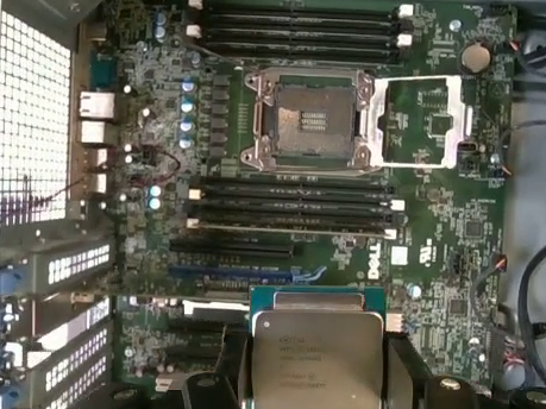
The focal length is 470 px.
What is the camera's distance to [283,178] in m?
0.345

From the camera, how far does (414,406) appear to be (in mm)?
120

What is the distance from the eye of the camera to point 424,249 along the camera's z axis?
1.133ft

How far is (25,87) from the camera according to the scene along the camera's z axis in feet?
0.858

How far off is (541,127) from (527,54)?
0.186 ft

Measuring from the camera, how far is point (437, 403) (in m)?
0.100

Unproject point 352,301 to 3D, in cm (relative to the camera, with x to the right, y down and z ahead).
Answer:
(2.7, 3.3, 15.8)

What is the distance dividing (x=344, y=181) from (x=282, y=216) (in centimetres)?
5.2

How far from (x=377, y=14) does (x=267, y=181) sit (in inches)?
5.67

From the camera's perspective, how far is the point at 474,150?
33.0 cm

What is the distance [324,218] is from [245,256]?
0.064 m

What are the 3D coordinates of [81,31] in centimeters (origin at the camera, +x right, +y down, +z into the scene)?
(-12.9, -11.7, 31.8)

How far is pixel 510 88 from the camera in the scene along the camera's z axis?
339 mm

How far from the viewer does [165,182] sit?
0.349 metres

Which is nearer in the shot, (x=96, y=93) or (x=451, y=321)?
(x=96, y=93)

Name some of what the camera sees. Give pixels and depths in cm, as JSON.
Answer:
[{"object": "green board", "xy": [458, 249], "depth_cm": 34.5}, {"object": "cpu", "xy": [315, 364], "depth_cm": 15.4}]

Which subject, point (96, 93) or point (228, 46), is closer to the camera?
point (96, 93)
